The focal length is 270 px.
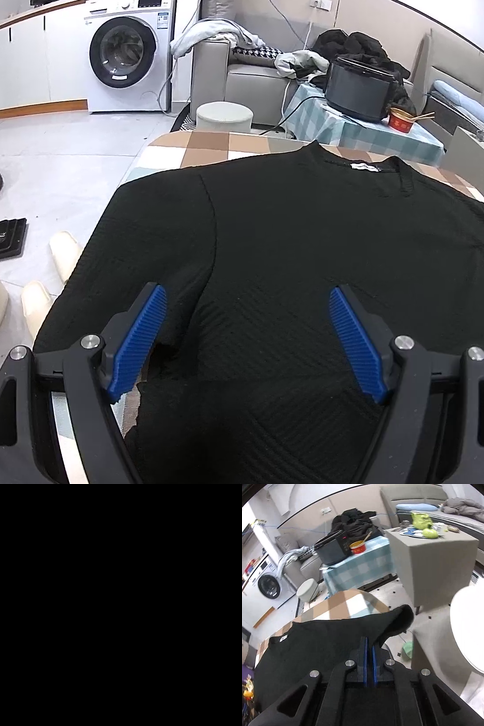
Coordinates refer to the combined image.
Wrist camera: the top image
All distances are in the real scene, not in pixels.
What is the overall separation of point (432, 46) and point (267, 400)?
3132 millimetres

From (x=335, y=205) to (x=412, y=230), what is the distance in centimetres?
11.8

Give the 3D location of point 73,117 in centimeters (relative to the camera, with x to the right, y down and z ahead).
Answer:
(-130.1, -91.3, 163.9)

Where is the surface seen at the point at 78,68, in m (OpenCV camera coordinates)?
(-1.237, -1.247, 1.453)

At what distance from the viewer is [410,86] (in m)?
1.360

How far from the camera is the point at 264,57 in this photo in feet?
4.609

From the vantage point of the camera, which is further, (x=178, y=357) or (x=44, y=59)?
(x=44, y=59)

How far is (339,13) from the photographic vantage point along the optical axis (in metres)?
1.634

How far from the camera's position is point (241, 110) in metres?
1.331

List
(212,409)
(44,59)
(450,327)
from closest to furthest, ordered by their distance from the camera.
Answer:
(212,409) < (450,327) < (44,59)

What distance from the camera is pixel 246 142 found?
45.5 cm

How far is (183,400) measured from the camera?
14.5 cm

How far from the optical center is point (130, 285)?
22.4 cm

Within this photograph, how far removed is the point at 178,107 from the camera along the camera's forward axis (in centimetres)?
174.9

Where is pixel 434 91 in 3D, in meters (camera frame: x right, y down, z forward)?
(1.878, -1.412, 1.865)

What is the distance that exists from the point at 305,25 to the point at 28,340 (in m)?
2.630

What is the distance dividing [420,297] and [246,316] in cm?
18.8

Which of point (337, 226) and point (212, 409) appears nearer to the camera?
point (212, 409)

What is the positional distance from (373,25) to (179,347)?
2811 mm

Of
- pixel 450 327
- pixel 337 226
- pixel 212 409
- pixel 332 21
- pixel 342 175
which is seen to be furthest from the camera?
pixel 332 21

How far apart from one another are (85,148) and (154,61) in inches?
28.67

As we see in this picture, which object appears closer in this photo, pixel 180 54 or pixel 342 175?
pixel 342 175

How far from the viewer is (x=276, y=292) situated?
0.778 ft
